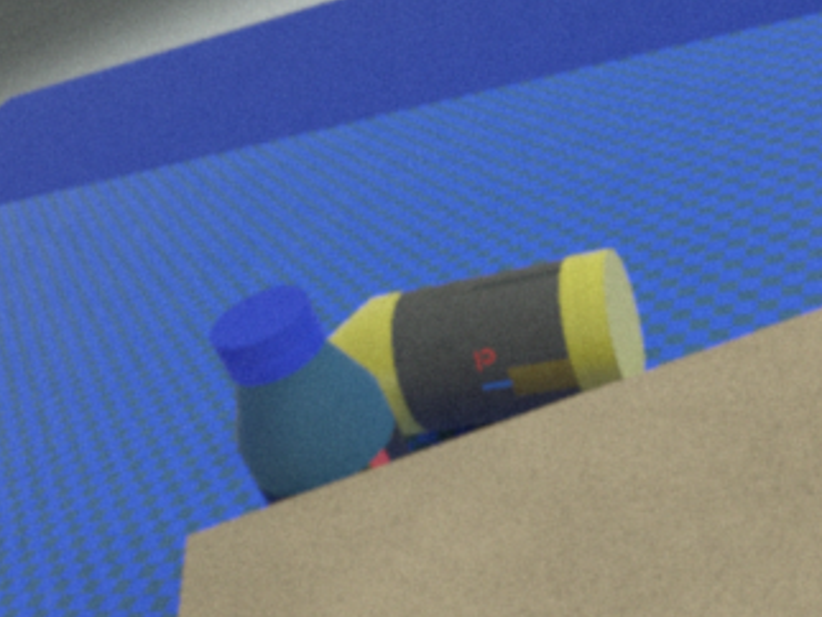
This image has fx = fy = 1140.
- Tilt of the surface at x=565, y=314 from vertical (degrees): 47°
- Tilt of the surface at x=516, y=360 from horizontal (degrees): 70°
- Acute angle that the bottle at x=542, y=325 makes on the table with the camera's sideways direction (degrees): 13°
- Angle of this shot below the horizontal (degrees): 28°
